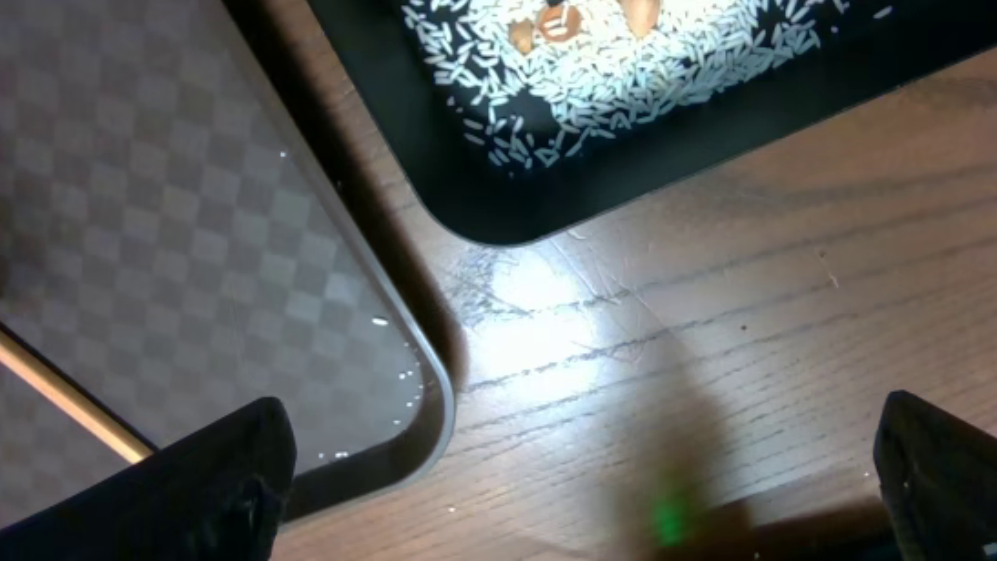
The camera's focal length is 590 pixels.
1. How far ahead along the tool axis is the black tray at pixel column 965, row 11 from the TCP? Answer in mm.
117 mm
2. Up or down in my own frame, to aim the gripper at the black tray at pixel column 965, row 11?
up
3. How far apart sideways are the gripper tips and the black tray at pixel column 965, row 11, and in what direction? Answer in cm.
right 11.8 cm
